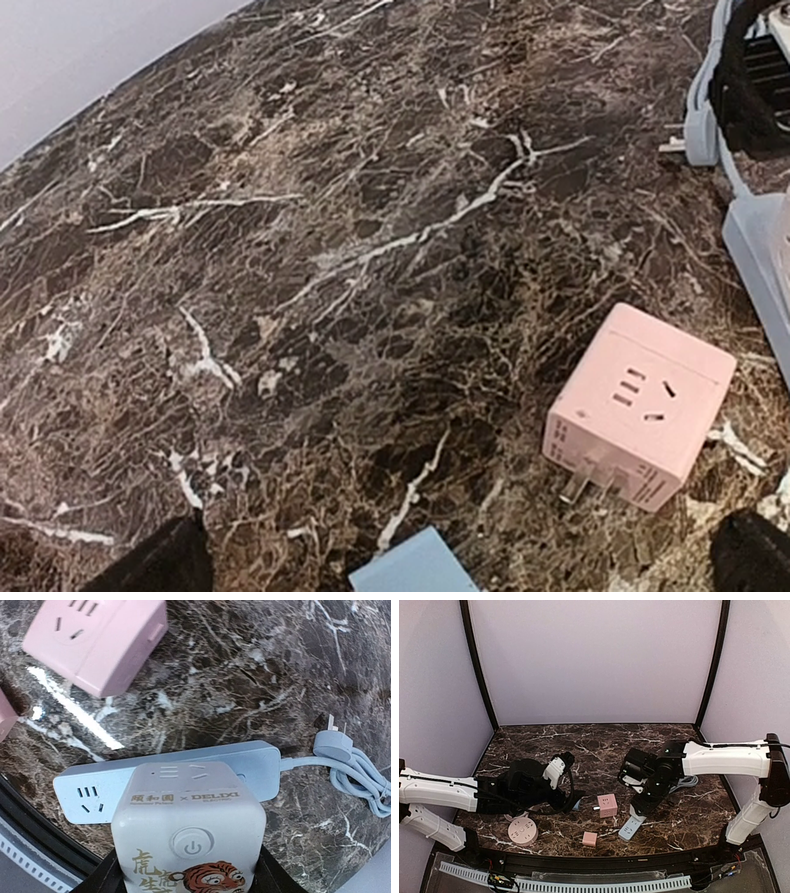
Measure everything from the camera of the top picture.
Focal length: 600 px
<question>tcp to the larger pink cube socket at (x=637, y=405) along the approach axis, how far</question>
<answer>11.0 cm.</answer>
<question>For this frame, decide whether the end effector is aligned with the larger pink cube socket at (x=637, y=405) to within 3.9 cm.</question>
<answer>No.</answer>
